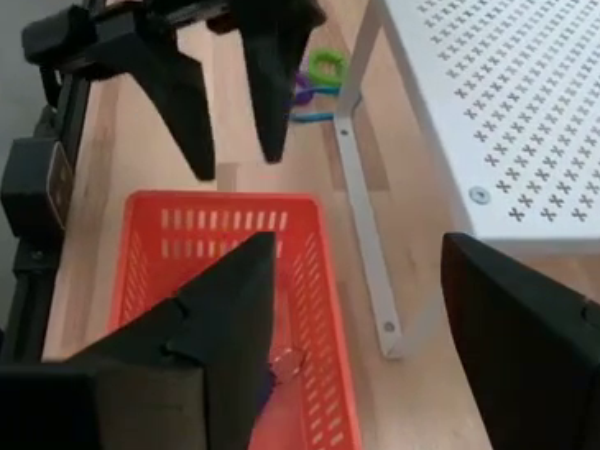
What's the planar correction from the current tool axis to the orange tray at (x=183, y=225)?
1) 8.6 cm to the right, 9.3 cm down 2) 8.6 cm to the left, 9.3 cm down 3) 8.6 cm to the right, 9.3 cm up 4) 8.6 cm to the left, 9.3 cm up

2)

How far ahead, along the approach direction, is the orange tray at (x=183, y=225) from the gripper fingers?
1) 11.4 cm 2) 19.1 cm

2)

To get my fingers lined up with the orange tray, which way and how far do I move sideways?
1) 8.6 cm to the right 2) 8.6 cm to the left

2)

